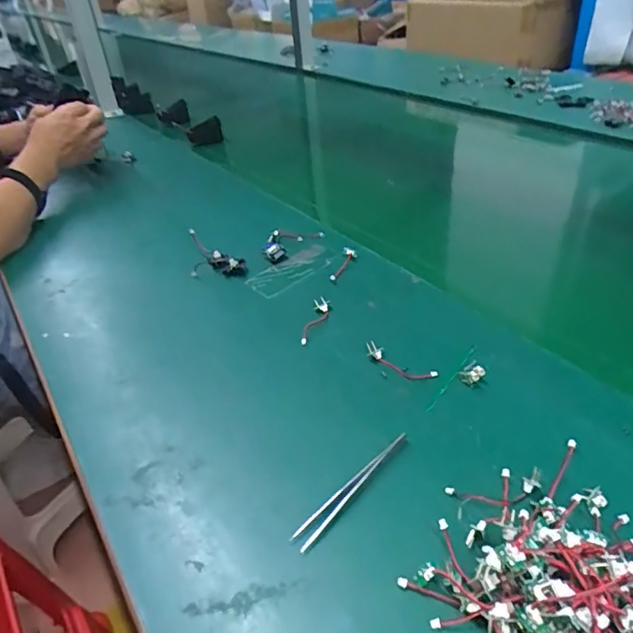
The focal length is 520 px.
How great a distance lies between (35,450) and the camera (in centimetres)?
143.2

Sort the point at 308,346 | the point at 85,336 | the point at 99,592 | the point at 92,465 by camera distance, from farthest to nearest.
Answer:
the point at 99,592 → the point at 85,336 → the point at 308,346 → the point at 92,465

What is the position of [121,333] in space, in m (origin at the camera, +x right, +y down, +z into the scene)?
(-0.195, 0.017, 0.517)

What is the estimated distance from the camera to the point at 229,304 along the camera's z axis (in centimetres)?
53.2

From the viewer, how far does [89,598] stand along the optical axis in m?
1.083

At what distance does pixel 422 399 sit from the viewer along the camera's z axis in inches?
15.59

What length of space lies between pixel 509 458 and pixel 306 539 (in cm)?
14.3

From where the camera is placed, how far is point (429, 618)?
0.268 metres

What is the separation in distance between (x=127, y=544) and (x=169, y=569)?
0.034 meters

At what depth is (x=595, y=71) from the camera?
2.278 meters

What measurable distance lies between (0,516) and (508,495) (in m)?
1.072

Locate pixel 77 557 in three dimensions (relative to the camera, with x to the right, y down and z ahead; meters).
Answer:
(-0.519, 0.522, 1.118)

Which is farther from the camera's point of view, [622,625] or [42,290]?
[42,290]

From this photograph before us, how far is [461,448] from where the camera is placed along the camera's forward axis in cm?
35.6

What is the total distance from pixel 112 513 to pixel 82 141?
75.0 cm

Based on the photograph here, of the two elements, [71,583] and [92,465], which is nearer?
[92,465]

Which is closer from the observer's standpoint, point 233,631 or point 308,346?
point 233,631

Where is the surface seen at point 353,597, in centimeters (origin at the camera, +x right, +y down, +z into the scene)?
(2.0, 15.3, 28.1)

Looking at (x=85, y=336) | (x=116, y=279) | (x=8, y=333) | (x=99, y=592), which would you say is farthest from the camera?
(x=99, y=592)

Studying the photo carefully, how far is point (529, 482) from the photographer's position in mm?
324

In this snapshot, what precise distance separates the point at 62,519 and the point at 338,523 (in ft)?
3.373

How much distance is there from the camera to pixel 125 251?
26.95 inches

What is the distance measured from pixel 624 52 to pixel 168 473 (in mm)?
2547
